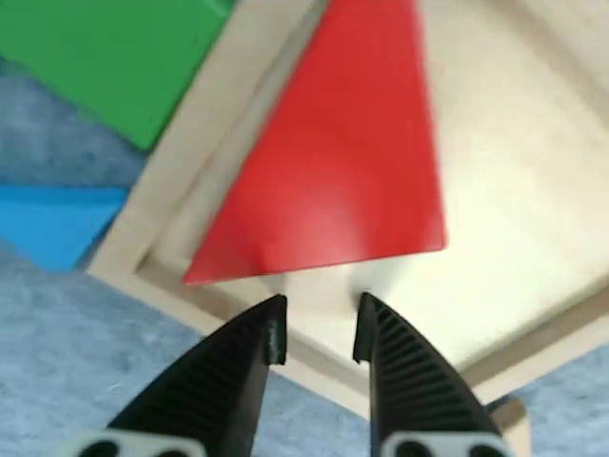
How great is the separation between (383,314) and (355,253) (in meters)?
0.018

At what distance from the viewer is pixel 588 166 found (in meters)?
0.094

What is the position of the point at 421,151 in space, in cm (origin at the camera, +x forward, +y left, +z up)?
(9.0, -2.2, 1.6)

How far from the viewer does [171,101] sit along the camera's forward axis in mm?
85

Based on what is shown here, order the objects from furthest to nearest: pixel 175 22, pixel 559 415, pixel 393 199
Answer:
pixel 559 415 → pixel 393 199 → pixel 175 22

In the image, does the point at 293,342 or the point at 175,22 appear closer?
the point at 175,22

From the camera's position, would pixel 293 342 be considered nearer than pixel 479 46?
No

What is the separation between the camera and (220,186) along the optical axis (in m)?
0.105

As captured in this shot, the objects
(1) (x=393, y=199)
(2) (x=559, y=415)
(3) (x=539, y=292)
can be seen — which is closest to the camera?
(1) (x=393, y=199)

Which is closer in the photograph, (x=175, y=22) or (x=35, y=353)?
(x=175, y=22)

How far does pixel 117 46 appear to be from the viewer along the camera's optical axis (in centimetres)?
7.9

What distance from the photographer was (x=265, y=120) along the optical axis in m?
0.094

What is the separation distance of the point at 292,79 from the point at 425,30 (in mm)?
27

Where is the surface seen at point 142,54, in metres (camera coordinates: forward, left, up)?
(0.080, 0.032, 0.032)

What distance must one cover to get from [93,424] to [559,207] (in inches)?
7.45

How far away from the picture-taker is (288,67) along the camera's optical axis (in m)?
0.087

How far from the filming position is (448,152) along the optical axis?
0.095 m

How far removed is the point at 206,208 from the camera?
110 mm

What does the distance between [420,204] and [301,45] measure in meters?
0.042

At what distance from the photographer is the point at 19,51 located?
0.266 feet

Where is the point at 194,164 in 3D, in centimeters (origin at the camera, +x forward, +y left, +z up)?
(9.3, 2.6, 1.4)

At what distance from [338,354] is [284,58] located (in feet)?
0.302
